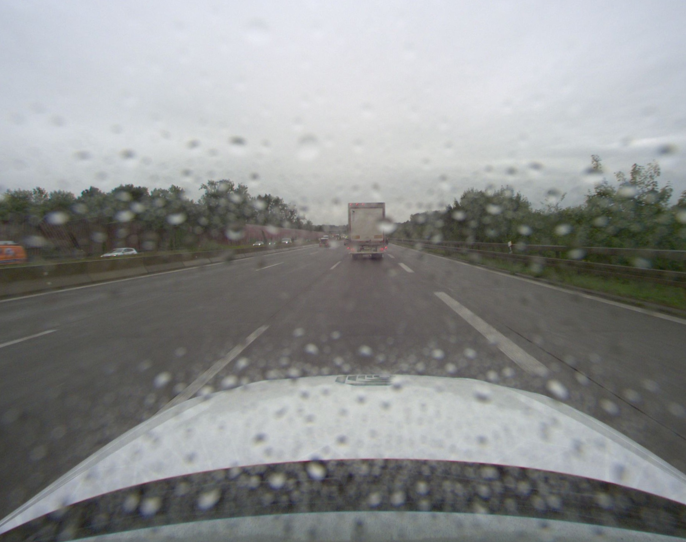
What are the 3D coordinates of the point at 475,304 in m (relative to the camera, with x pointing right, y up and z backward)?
(2.95, -0.73, -8.17)

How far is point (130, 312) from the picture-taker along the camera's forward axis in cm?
817

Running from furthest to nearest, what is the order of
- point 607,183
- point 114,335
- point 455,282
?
point 607,183
point 455,282
point 114,335

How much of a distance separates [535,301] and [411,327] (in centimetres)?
375

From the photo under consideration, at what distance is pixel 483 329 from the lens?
19.7ft

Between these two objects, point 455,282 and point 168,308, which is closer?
point 168,308

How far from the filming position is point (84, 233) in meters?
42.6

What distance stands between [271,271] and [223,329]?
11174 millimetres

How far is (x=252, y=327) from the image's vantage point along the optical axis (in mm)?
6525

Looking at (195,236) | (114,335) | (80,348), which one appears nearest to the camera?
(80,348)

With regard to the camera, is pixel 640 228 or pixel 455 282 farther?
pixel 640 228

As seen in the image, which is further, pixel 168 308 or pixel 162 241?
pixel 162 241

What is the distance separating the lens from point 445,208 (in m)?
49.1

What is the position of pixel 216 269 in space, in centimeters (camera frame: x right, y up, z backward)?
(-655, 14, -1961)

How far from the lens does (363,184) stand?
24247 millimetres

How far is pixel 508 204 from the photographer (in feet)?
116

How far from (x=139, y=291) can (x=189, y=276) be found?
4.81m

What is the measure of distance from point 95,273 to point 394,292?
11.7 metres

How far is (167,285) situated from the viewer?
1284 cm

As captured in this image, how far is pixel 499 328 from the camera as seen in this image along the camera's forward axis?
6045 millimetres

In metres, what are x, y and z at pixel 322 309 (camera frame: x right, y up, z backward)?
(-0.42, -0.80, -7.94)

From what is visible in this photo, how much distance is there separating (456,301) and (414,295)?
1.32 m

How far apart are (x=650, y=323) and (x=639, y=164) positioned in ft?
51.8
